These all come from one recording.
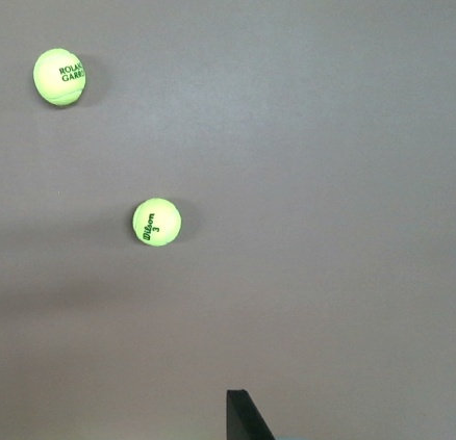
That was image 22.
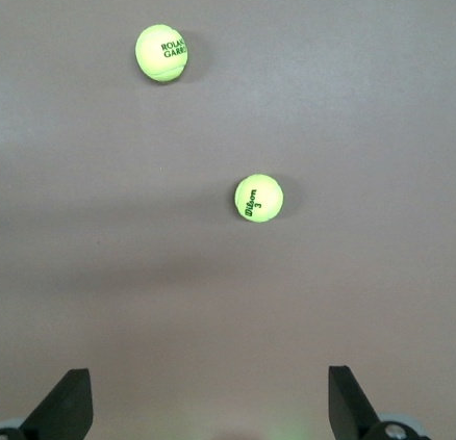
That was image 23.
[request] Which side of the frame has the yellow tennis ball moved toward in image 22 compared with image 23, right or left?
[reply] Left.
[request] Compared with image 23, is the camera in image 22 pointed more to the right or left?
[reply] Right.
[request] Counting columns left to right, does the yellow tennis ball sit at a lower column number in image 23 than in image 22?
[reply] No.
